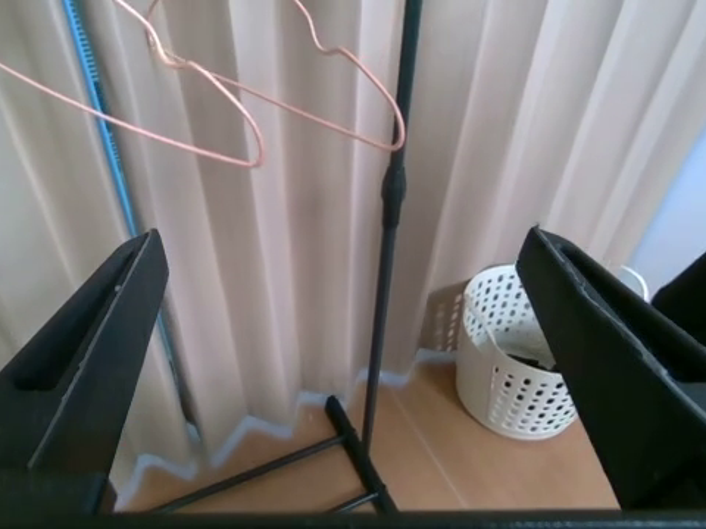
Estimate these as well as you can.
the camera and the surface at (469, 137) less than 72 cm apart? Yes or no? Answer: no
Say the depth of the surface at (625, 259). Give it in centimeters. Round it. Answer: It's about 157 cm away.
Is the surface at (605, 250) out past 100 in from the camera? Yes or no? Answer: no
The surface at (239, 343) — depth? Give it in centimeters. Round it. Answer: It's about 107 cm away.
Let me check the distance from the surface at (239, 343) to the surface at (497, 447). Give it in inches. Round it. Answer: About 29 in.
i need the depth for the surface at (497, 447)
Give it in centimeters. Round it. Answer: Maybe 130 cm.
